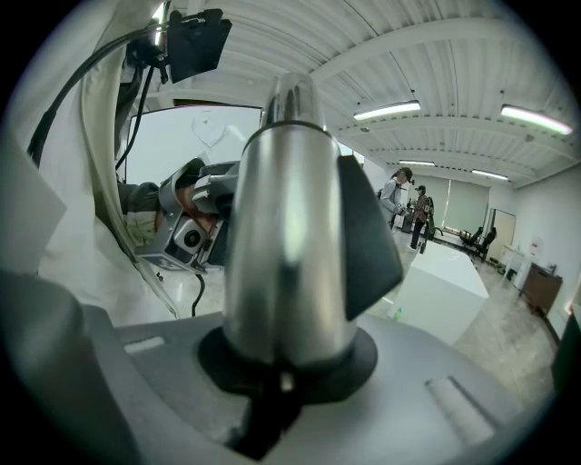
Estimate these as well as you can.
**The surface at [338, 222] and the surface at [285, 232]: distance?**
2.3 cm

**The surface at [214, 127] and the surface at [405, 295]: distance?**
209.5 cm

**The surface at [190, 288] and the surface at [308, 233]: distance?**
172.0 cm

**What is the depth value of the surface at [405, 295]?**
92.9 cm

**camera to the surface at [308, 233] distance pls**
5.2 cm

